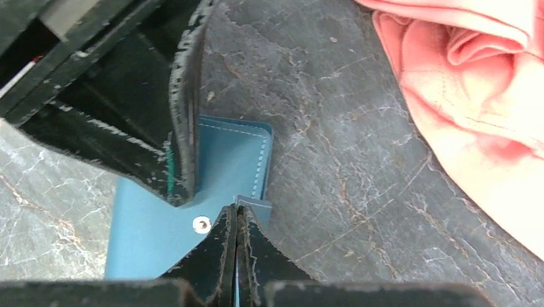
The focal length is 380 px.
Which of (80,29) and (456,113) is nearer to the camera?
(80,29)

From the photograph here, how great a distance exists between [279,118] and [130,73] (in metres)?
0.101

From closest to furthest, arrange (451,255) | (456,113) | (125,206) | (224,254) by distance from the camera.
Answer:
1. (224,254)
2. (125,206)
3. (456,113)
4. (451,255)

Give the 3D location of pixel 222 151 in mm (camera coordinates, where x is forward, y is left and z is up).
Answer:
(188, 25, 1)

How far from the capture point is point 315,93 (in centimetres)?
21.5

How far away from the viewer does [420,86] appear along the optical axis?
210 mm

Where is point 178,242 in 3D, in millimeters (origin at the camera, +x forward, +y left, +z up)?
(185, 47, -45)

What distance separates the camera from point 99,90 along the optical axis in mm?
130

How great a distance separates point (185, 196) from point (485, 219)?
0.579 ft

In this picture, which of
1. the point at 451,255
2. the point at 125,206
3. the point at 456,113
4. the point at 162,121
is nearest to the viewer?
the point at 162,121

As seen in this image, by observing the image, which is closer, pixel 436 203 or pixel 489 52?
pixel 489 52

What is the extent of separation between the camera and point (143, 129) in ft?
0.468

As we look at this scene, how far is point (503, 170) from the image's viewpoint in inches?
8.79

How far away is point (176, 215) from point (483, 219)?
0.177 metres

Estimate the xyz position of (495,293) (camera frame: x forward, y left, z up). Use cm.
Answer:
(23.2, -13.3, -8.4)

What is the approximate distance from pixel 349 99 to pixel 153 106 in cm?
12.0

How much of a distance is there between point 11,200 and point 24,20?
0.477 ft

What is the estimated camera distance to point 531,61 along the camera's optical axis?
197 millimetres

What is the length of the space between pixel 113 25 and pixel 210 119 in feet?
0.331

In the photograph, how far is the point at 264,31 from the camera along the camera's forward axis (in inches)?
8.28

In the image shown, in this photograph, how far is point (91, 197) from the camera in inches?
7.82

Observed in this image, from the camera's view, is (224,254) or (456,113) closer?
(224,254)

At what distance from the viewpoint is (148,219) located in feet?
0.606
